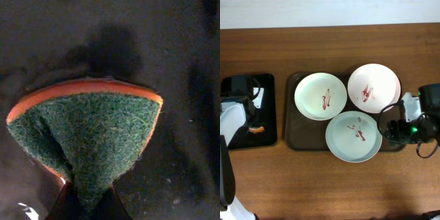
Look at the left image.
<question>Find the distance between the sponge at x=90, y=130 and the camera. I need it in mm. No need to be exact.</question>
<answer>80 mm</answer>
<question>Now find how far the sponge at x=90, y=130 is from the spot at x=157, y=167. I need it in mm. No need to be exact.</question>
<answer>39 mm</answer>
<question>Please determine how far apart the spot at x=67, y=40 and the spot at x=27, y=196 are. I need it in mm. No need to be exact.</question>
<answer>76 mm</answer>
